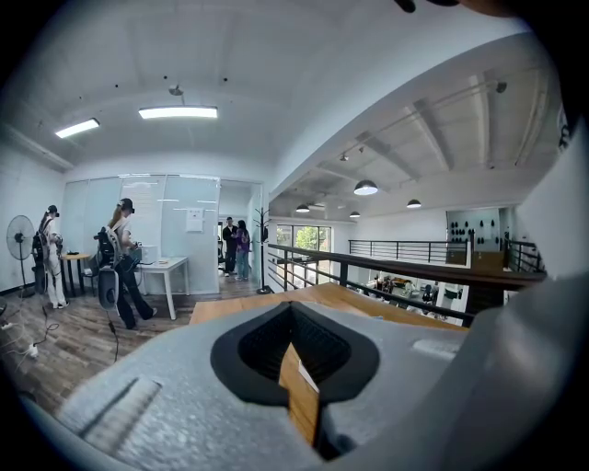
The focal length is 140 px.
Does the gap between the lens and the spot at (177, 201) exceed 1.5 metres?
Yes.
how far is it the spot at (393, 182) to the spot at (305, 137)
5.15 metres.
Compute the depth of the spot at (223, 126) in camera coordinates.
2.43 metres.
How far away from the viewer does the spot at (420, 246) sit?
4.65 metres.
In the actual world, the spot at (177, 201) is how far from the spot at (223, 126)?
1.89 metres.
I'd like to know the distance between the spot at (197, 281) and the spot at (420, 246).
7.67 metres.
Is the spot at (305, 137) nearer to the camera than the spot at (203, 232), or the other way round?
The spot at (305, 137).
is the spot at (197, 281) closer than 5 metres to the camera
Yes.
